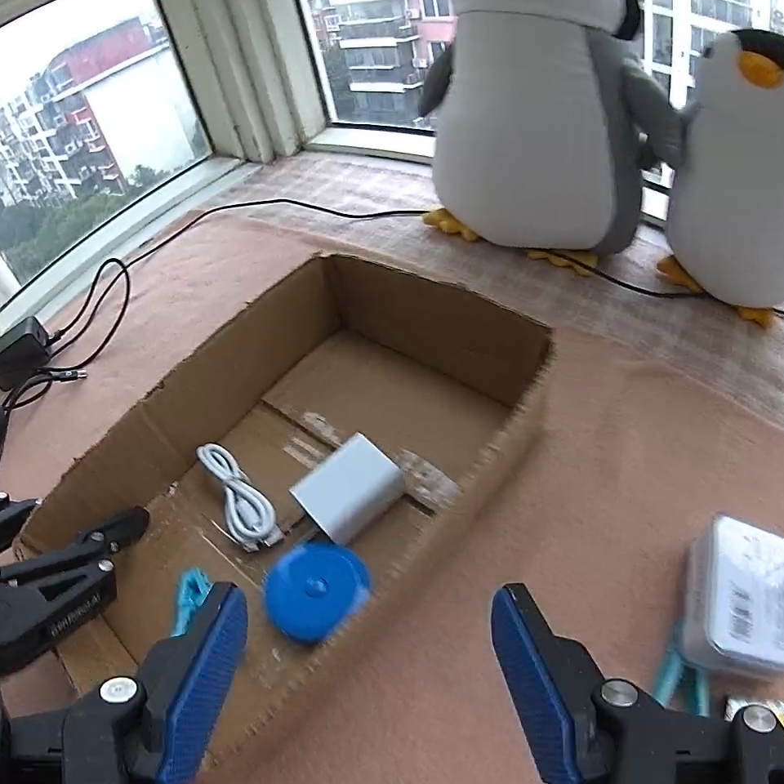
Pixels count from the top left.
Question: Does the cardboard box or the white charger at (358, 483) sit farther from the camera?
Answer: the cardboard box

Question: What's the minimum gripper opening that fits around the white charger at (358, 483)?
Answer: 4.7 cm

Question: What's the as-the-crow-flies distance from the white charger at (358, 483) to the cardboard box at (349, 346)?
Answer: 12.4 cm

